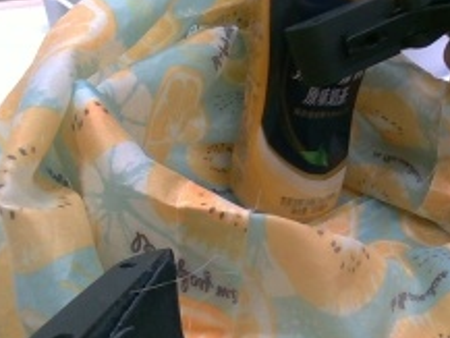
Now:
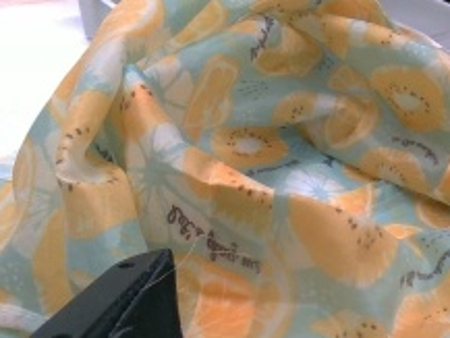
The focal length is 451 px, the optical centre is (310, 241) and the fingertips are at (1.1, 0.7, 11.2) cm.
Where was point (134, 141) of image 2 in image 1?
[90, 163]
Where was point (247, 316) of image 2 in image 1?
out of view
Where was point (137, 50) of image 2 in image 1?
[89, 64]
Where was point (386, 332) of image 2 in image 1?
out of view
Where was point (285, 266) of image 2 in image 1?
[263, 294]
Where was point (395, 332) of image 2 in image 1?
out of view
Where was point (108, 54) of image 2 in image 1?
[55, 68]
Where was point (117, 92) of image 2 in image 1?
[67, 109]
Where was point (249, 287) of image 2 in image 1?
[225, 318]
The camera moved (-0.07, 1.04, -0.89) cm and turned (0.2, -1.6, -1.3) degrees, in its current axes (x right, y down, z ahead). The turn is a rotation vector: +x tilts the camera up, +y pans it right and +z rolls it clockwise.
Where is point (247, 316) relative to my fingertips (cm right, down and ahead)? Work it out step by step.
Match in image 1: out of view, so can't triangulate
Depth ≈ 12.5 cm
Right of the camera = (x - centre x) × depth / focal length = (247 - 310) × 12.5 / 451 = -1.7 cm
Down from the camera = (y - centre y) × depth / focal length = (316 - 241) × 12.5 / 451 = 2.1 cm
From the fingertips = (right, down, depth) - fingertips = (-1.7, 2.1, 12.5) - (1.1, 0.7, 11.2) = (-2.8, 1.4, 1.3) cm
Between the fingers? maybe
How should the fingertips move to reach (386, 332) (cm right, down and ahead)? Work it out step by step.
Match in image 1: out of view, so can't triangulate
Depth ≈ 12.5 cm
Right of the camera = (x - centre x) × depth / focal length = (386 - 310) × 12.5 / 451 = 2.1 cm
Down from the camera = (y - centre y) × depth / focal length = (332 - 241) × 12.5 / 451 = 2.5 cm
From the fingertips = (right, down, depth) - fingertips = (2.1, 2.5, 12.5) - (1.1, 0.7, 11.2) = (1.0, 1.8, 1.3) cm
Between the fingers? no
